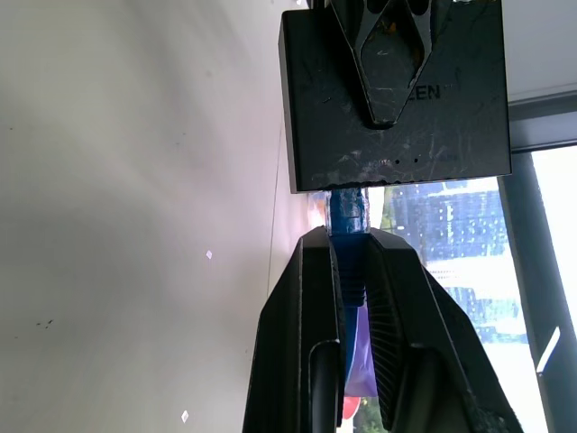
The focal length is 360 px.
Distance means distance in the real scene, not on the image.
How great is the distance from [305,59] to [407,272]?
5.2cm

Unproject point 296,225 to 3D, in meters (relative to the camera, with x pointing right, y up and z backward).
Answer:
(0.013, -0.010, -0.360)

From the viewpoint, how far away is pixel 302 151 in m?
0.081

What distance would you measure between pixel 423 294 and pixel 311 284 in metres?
0.021

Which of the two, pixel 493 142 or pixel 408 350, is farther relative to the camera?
pixel 493 142

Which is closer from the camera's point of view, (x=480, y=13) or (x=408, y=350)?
(x=408, y=350)

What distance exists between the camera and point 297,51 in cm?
8.0

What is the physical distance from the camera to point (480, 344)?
0.200 ft

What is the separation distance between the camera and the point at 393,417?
0.066 meters

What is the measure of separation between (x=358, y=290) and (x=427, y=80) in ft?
0.166

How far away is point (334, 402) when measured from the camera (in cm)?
6.1

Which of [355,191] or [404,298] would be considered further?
[355,191]

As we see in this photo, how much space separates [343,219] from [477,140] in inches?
1.42

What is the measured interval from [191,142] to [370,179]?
0.423ft

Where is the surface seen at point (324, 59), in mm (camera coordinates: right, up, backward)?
(9, 36, -80)

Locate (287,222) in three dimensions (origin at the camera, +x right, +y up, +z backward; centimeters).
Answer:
(0.3, -0.6, -33.9)

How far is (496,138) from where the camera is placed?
83 millimetres

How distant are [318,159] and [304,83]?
0.018 m

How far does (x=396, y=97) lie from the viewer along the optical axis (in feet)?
0.258

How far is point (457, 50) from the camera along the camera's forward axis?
0.080 m

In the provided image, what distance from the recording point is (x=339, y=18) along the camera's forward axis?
0.248 ft
